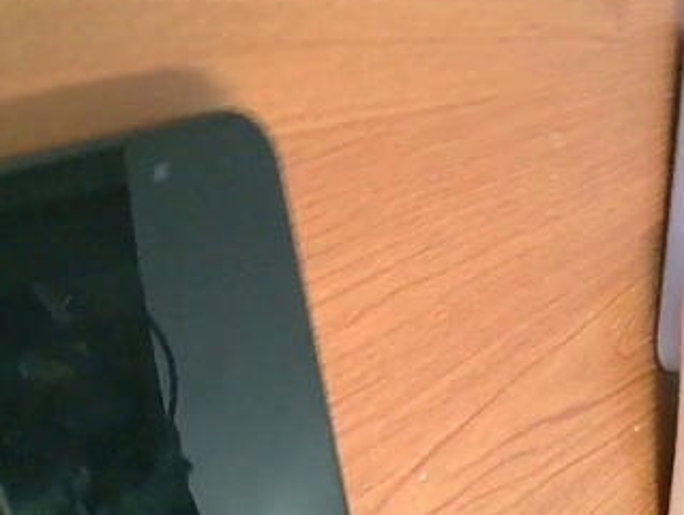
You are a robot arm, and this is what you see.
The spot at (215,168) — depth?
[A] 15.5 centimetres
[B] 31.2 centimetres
[A] 15.5 centimetres
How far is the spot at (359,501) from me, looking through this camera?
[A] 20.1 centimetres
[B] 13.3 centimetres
[A] 20.1 centimetres
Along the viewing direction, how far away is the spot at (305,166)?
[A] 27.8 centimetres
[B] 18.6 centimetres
[B] 18.6 centimetres
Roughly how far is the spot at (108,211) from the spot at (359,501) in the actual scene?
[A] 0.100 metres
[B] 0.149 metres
[A] 0.100 metres
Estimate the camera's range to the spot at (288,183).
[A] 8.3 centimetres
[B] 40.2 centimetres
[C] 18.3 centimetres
[C] 18.3 centimetres
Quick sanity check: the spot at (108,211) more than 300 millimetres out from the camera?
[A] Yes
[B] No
[B] No
